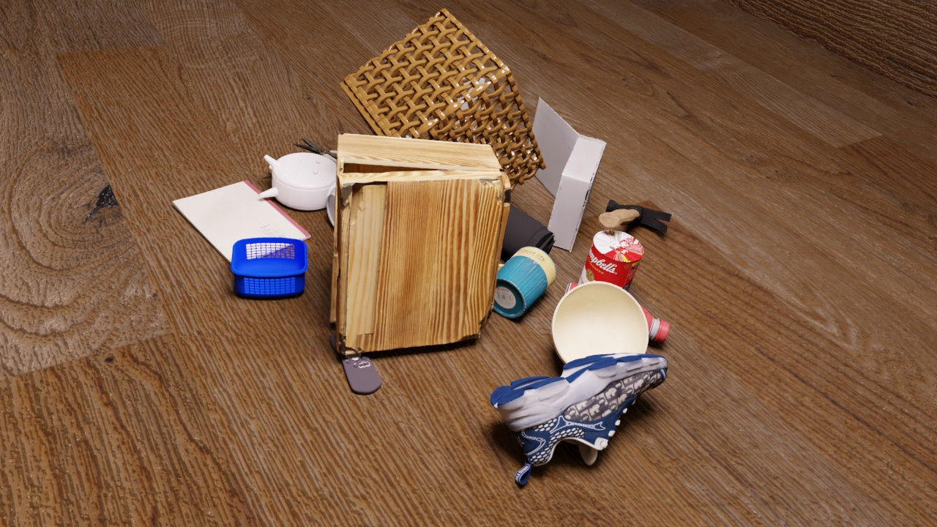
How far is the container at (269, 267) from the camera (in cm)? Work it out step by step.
Opposite edges: (230, 266), (308, 266)
Real size ≈ 12.5 cm
Size in pixels = 308 − 230 = 78 px
Focal length ≈ 670 px
Depth = focal length × real size / size in pixels = 670 × 12.5 / 78 = 107.4 cm
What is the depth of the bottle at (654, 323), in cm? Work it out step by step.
Opposite edges: (568, 283), (666, 338)
Real size ≈ 18.6 cm
Size in pixels = √((666 − 568)² + (338 − 283)²) = 112 px
Depth = focal length × real size / size in pixels = 670 × 18.6 / 112 = 111.3 cm
